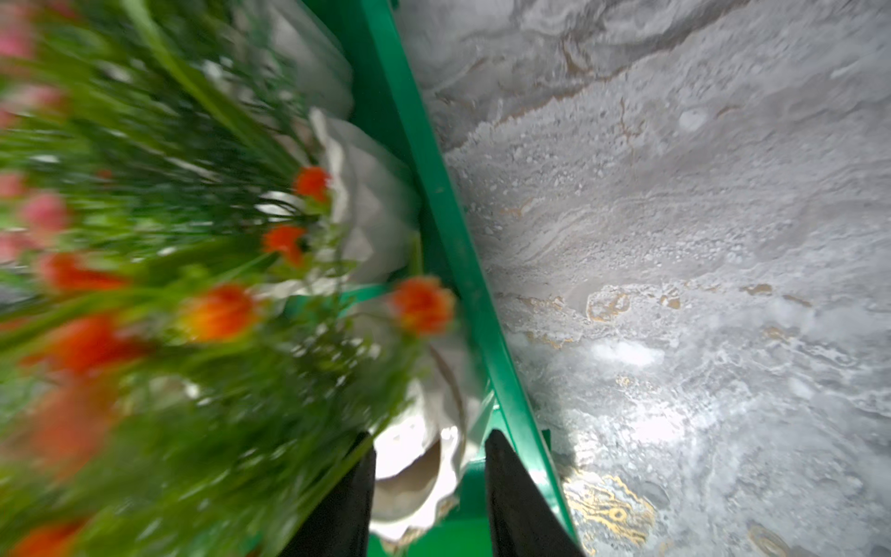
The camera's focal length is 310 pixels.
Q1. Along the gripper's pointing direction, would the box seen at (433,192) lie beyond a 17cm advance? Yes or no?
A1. No.

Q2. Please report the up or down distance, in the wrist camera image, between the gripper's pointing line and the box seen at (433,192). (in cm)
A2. Measured in the wrist cam image, the box seen at (433,192)'s vertical distance from the end effector's aim line is 5.7cm up.

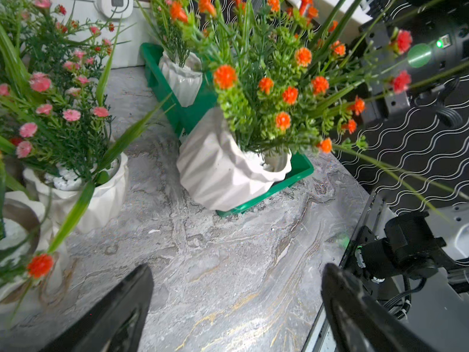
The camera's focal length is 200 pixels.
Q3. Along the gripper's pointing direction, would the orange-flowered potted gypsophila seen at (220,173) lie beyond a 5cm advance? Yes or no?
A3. Yes.

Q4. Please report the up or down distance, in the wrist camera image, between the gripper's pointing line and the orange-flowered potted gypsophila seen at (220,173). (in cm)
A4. Measured in the wrist cam image, the orange-flowered potted gypsophila seen at (220,173)'s vertical distance from the end effector's aim line is 0.5cm up.

